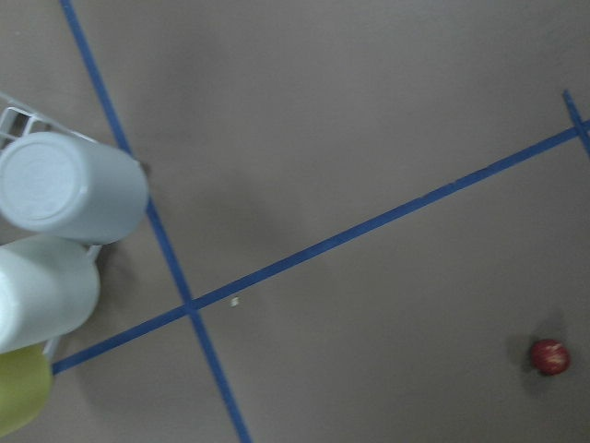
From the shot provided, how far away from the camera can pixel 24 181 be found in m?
0.25

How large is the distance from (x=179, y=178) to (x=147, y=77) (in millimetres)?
103

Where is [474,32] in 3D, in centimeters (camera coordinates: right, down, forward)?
(17.3, -18.5, 41.3)

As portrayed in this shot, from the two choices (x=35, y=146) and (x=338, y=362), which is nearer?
(x=35, y=146)

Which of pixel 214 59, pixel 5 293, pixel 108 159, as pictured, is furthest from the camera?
pixel 214 59

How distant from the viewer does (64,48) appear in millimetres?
410

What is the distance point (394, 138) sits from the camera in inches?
15.95

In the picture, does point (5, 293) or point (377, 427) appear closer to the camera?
point (5, 293)

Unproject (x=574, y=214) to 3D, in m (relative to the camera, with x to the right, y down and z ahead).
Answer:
(0.262, -0.009, 0.400)

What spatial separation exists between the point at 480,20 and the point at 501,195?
17.1 centimetres

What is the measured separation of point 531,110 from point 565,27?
0.299ft

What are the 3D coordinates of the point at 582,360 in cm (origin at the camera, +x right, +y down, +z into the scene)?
(26.3, 12.5, 39.0)

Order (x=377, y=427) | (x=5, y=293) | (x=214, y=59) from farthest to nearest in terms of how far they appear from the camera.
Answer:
(x=214, y=59)
(x=377, y=427)
(x=5, y=293)

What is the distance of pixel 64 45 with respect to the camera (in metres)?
0.41

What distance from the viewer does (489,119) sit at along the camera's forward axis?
1.334 ft

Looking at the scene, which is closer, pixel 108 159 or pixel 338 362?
pixel 108 159

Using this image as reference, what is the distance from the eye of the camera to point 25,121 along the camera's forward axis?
1.324ft

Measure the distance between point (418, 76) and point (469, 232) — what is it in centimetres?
15.5

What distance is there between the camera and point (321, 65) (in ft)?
1.34

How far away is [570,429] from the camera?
0.39 metres

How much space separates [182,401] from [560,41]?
0.49 meters

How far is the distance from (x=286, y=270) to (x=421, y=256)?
0.13 m

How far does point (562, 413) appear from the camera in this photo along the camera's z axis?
38.7 centimetres
